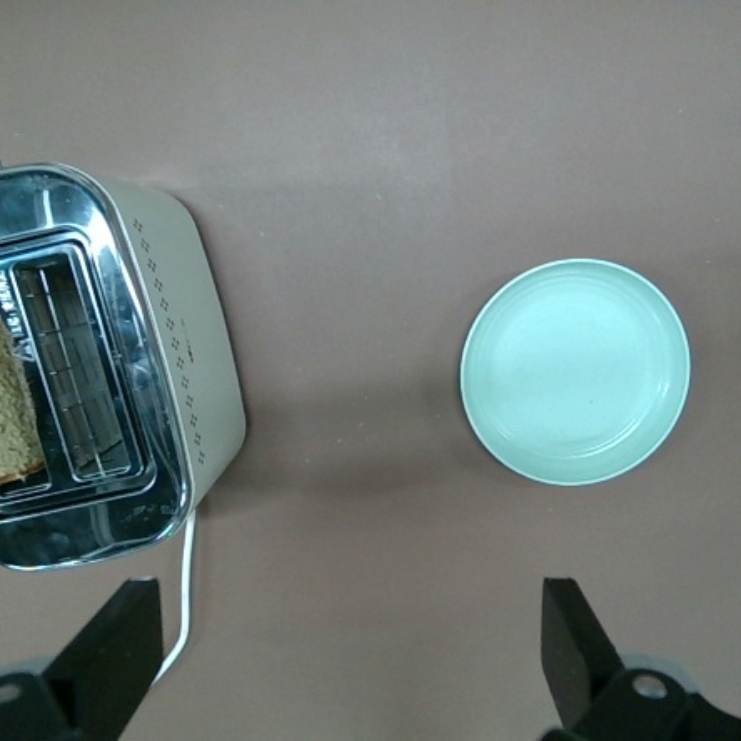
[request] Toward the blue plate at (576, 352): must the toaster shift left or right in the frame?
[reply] Right
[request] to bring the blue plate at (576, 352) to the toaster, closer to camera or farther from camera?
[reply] Closer
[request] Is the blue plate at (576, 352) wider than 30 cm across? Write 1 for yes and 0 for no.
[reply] 0
